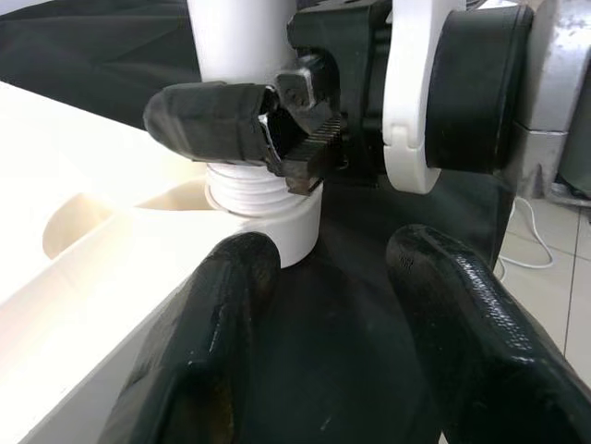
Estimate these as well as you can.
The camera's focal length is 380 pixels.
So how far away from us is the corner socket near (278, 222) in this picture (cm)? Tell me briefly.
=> Relative to the camera, the corner socket near (278, 222) sits at a depth of 15.7cm.
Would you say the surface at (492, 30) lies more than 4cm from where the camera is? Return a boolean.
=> true
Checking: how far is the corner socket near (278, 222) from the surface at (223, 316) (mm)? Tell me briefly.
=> The distance of the corner socket near (278, 222) from the surface at (223, 316) is about 94mm.
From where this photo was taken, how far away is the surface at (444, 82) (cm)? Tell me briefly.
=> The camera sees the surface at (444, 82) at a depth of 9.5cm.
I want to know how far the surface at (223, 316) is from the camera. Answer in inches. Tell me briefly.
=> The estimated depth of the surface at (223, 316) from the camera is 2.5in.
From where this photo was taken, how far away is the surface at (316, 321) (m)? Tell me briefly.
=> In camera coordinates, the surface at (316, 321) has a depth of 0.163m.
